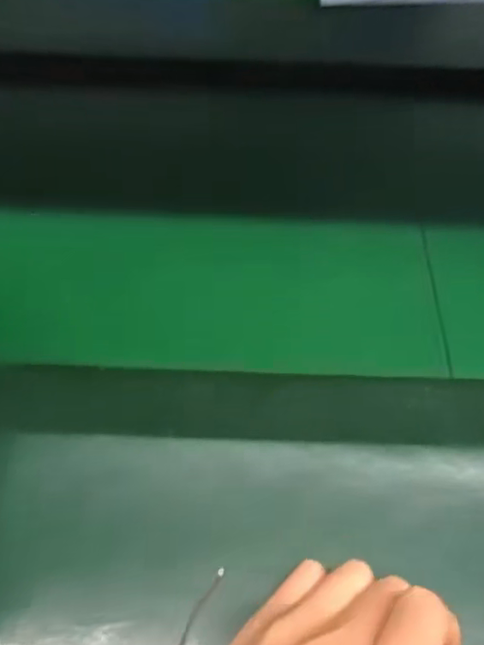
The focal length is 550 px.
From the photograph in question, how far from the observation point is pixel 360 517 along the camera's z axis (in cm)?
29.9

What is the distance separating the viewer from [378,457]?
305mm

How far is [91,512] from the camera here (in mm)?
306

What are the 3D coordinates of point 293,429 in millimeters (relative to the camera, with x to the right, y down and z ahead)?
(29, 58, 312)

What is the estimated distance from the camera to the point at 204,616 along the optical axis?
0.909 feet

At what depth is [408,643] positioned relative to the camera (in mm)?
209

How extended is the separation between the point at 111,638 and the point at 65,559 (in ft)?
0.159

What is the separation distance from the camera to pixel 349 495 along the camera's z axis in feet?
0.991

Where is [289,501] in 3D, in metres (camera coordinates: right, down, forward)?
(0.025, 0.093, 0.302)

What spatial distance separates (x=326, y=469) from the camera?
306 mm

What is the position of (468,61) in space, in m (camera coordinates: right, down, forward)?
(0.388, -0.447, 0.887)

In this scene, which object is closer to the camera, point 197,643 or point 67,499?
point 197,643

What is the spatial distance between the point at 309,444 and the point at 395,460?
1.83 inches

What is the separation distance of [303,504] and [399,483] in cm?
5.2

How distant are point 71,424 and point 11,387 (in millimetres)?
42

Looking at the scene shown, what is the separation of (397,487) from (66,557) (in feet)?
0.568

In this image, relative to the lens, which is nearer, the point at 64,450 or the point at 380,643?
the point at 380,643

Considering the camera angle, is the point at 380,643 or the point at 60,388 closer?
the point at 380,643

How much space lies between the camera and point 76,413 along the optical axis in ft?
1.055

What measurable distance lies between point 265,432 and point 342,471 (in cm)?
4.6

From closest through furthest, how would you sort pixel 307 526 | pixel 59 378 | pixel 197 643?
1. pixel 197 643
2. pixel 307 526
3. pixel 59 378

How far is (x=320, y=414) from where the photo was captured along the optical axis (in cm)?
31.3

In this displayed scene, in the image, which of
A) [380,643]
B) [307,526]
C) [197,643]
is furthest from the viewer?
[307,526]
